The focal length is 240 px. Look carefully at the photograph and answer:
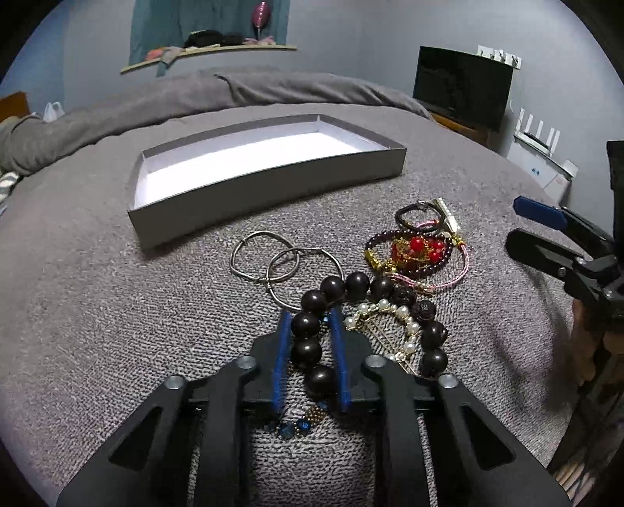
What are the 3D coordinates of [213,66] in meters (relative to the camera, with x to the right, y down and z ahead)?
(-0.864, -1.679, 1.471)

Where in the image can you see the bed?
(98, 312)

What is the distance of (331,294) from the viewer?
12.5 cm

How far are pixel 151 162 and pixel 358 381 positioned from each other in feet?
1.116

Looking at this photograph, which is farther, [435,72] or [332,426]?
[435,72]

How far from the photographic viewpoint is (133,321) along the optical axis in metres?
0.110

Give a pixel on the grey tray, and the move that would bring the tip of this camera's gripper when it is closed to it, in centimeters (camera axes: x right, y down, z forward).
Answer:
(273, 183), offset (-3.0, -9.3, 5.1)

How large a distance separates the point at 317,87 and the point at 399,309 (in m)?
0.768

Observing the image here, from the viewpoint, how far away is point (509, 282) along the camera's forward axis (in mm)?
155

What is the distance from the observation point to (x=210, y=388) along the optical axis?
6.1 centimetres

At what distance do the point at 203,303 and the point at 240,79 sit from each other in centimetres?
72.8

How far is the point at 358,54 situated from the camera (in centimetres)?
182.9

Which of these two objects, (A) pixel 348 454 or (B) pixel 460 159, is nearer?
(A) pixel 348 454

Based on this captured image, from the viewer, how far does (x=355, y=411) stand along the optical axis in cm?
6.2

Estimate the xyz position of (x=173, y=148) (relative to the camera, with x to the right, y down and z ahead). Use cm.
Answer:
(-18.9, -14.9, 26.3)

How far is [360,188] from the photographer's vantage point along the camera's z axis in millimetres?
229

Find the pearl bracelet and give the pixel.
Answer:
(390,312)

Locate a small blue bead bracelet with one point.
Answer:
[296,425]

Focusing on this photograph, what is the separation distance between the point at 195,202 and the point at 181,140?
0.189 metres

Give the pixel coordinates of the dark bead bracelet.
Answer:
(384, 291)

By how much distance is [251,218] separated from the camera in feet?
0.603

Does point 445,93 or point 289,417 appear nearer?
point 289,417
